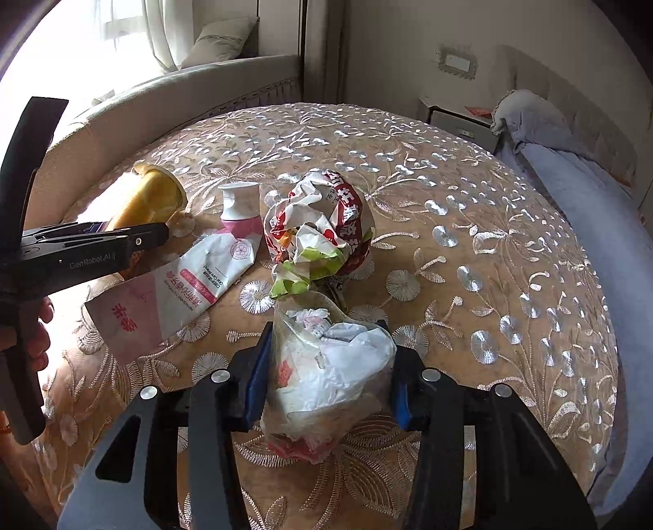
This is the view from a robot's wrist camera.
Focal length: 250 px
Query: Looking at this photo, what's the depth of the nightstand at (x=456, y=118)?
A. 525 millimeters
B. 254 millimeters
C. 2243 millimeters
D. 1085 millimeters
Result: D.
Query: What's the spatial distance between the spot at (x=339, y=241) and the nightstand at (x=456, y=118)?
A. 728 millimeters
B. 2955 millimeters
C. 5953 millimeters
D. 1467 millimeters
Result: D.
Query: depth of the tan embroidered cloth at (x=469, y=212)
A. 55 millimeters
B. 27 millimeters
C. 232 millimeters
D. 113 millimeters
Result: C.
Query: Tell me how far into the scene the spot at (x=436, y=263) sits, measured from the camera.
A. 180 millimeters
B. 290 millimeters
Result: A.
